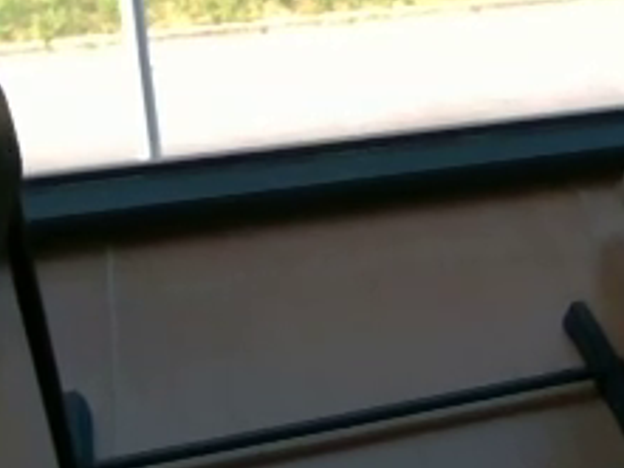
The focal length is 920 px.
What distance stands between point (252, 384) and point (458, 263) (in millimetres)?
396

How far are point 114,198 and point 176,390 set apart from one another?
334mm

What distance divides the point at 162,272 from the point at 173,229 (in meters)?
0.086

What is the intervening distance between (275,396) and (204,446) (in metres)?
0.131

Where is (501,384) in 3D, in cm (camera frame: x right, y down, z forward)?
(26.0, 20.5, 130.6)

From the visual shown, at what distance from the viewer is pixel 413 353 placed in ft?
4.464

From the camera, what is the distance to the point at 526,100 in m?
1.543

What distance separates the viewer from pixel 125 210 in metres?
1.443

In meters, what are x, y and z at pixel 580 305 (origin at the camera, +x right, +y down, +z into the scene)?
(0.398, 0.104, 1.397)

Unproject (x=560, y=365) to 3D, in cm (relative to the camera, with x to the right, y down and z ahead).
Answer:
(35.6, 18.5, 135.7)

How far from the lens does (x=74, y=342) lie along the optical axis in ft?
4.390

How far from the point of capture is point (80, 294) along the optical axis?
140.8 centimetres

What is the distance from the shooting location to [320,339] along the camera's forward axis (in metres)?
1.370

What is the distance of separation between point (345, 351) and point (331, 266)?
165mm

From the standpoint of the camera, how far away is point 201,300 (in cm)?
141.1

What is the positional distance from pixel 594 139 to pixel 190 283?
2.408ft

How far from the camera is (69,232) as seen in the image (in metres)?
1.455

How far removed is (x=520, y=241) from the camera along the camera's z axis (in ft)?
5.007
